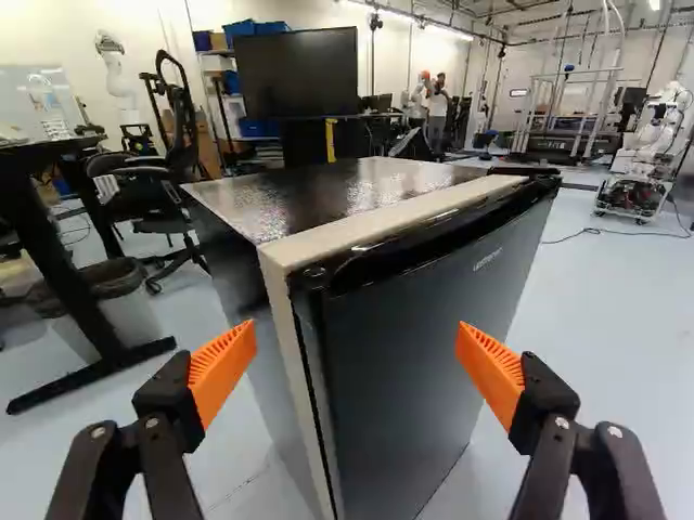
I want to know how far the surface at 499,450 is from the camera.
74.9 cm
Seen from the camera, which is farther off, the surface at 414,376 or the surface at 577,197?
The surface at 577,197
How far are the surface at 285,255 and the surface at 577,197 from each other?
435.6 cm
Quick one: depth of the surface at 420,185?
36.7 cm
